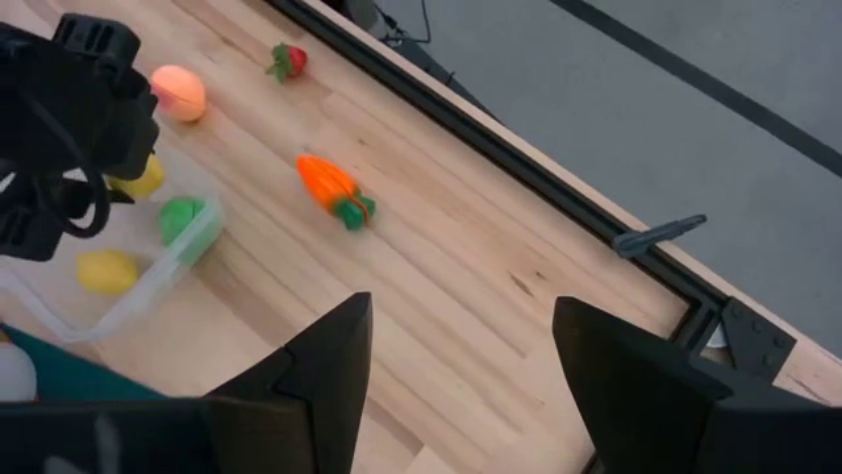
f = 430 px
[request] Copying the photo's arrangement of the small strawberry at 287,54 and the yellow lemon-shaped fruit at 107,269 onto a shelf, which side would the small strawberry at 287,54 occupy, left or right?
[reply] right
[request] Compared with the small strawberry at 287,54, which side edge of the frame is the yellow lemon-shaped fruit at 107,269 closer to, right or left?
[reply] left
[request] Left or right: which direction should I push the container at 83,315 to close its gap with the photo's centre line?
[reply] right
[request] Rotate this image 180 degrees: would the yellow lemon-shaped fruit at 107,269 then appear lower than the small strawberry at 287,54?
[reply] no
